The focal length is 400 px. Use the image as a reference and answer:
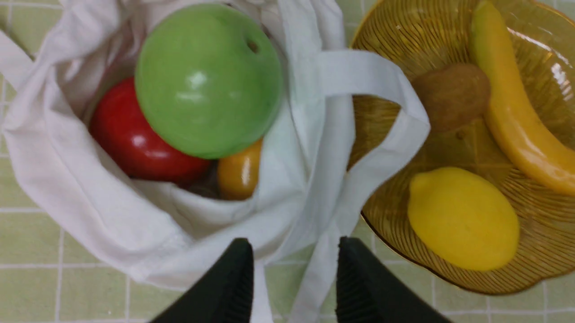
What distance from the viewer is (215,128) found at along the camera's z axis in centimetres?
21.2

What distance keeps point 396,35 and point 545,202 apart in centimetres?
19.2

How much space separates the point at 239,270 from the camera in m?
0.09

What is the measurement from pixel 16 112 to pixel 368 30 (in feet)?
0.82

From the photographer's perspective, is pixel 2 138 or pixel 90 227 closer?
pixel 90 227

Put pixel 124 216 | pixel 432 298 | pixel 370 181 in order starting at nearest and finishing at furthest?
pixel 124 216, pixel 370 181, pixel 432 298

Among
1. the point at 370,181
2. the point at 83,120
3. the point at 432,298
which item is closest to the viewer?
the point at 83,120

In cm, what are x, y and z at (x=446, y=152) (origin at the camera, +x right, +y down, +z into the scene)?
(13.5, -1.2, 35.0)

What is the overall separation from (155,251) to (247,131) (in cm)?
7.8

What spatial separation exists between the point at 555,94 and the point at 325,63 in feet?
0.85

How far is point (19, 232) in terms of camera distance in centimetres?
29.6

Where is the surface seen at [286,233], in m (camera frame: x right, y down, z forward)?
(-0.002, 0.036, 0.218)

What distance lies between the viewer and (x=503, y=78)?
0.33m

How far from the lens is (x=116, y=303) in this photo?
0.30 metres

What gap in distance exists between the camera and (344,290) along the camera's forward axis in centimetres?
10.8

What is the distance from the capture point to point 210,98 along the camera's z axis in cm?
20.3

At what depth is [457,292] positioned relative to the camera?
13.17 inches

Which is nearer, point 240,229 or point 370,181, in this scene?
point 240,229

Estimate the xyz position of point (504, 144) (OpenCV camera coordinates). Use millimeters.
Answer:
(176, -18, 333)

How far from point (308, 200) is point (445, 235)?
0.390 ft

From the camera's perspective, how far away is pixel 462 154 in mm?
352

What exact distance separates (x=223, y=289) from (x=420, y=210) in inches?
9.29
